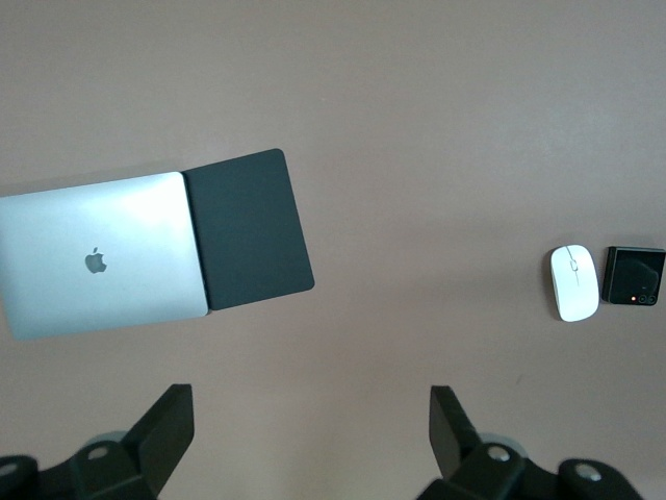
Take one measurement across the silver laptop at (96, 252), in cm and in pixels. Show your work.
Physical size: about 20.9 cm
Opposite edges: (87, 185), (108, 328)
Size in the image = sqrt((108 - 87)^2 + (328 - 185)^2) = 145 px
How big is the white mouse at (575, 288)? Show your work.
Physical size: about 11.1 cm
Opposite edges: (569, 245), (581, 319)
Size in the image = sqrt((581 - 569)^2 + (319 - 245)^2) = 75 px
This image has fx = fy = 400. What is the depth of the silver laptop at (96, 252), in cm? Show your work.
Depth = focal length * physical size / size in the image = 400 * 20.9 / 145 = 57.7 cm
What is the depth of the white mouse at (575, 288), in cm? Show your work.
Depth = focal length * physical size / size in the image = 400 * 11.1 / 75 = 59.2 cm
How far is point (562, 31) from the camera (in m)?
0.55
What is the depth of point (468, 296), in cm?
59.4
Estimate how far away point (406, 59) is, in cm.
55.1
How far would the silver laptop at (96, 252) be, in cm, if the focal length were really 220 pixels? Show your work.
Depth = focal length * physical size / size in the image = 220 * 20.9 / 145 = 31.7 cm
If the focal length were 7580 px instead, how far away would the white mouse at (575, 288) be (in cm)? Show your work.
Depth = focal length * physical size / size in the image = 7580 * 11.1 / 75 = 1121.8 cm
